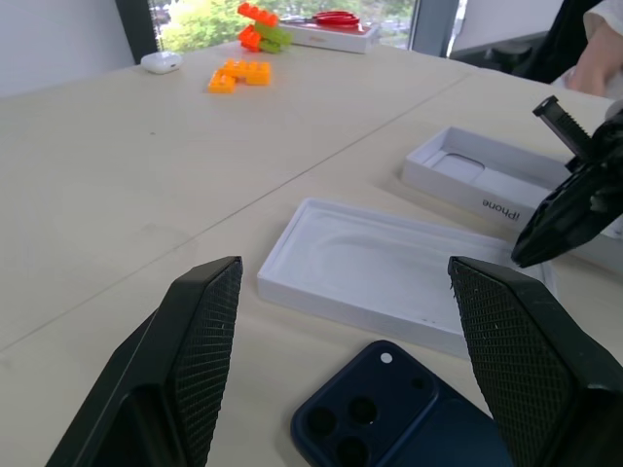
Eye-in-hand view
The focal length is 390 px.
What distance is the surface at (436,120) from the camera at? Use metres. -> roughly 0.454 m
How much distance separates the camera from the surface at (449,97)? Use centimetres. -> roughly 51.5 cm
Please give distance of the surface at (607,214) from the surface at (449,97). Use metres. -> roughly 0.343 m
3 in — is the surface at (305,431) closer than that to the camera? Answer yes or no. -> no
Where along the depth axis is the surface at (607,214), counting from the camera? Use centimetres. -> roughly 22.2 cm
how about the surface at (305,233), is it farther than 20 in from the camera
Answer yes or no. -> no
